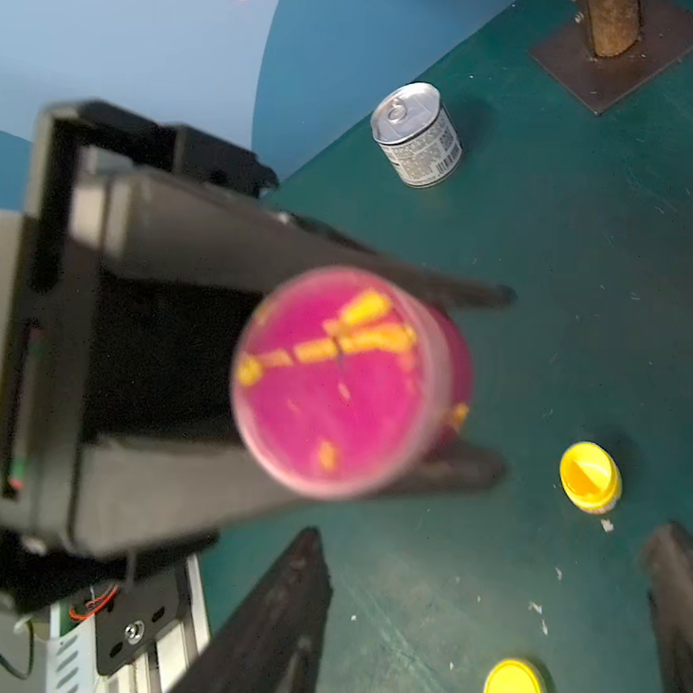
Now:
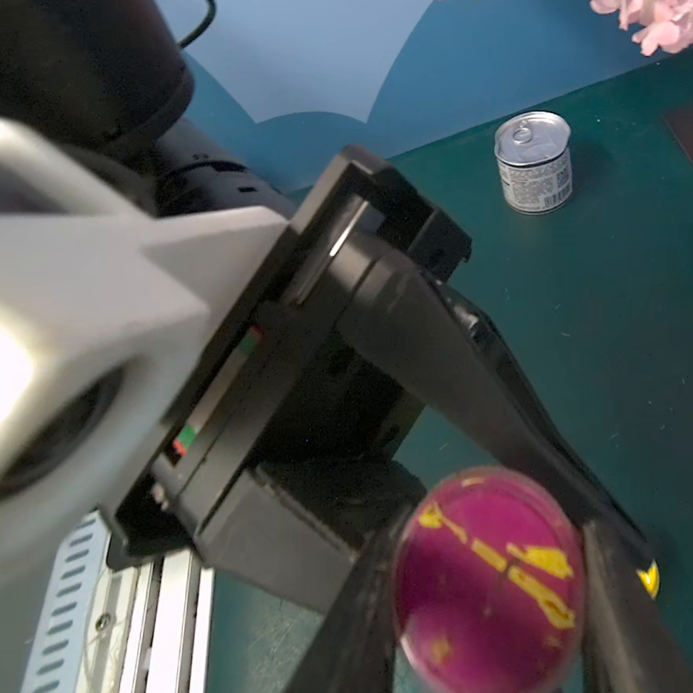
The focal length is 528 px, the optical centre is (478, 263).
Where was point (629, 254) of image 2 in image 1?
[526, 190]
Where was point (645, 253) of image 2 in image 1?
[541, 183]
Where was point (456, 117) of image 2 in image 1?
[335, 121]
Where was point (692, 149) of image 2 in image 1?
[560, 73]
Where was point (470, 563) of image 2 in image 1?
moved
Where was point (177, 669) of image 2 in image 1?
out of view
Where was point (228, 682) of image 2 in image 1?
out of view
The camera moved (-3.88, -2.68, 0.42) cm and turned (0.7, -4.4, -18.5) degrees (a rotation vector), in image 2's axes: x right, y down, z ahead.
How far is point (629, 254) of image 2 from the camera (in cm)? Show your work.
In image 1: (526, 190)
Lens distortion: small
Without the rotation = (526, 190) rotated by (-0.7, 4.4, 18.5) degrees = (586, 221)
Disparity in x = 586 − 629 = -43 px
Pixels from centre = 586 − 478 = 108 px
Depth = (focal length × move right − pixels from centre × move ahead) / disparity = (528 × (-3.88) − 108 × 0.42) / (-43) = (-2048.64 − 45.36) / (-43) = -2094 / (-43) = 48.7 cm
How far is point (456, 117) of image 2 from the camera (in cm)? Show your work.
In image 1: (335, 121)
Lens distortion: small, but non-square pixels can throw off triangulation
Estimated depth ≈ 66.5 cm
